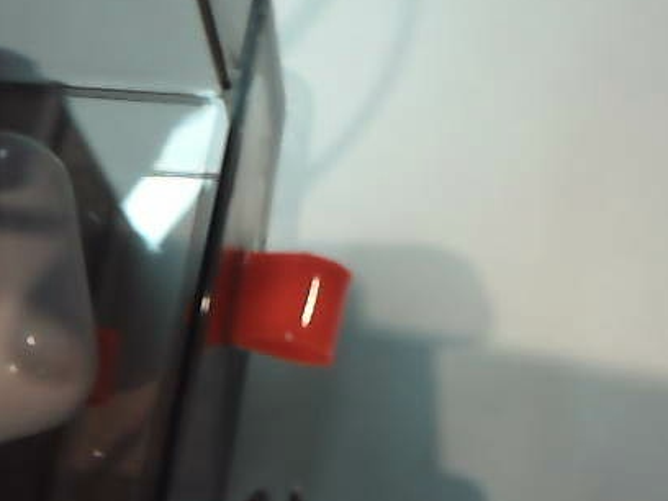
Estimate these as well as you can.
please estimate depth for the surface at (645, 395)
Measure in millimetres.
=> 181
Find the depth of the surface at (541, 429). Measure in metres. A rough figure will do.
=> 0.18
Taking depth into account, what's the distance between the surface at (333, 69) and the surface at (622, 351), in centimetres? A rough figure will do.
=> 12
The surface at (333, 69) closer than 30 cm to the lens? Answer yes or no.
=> Yes.
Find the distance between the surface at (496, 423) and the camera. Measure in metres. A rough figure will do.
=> 0.18
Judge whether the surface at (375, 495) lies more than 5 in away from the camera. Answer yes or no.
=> Yes.
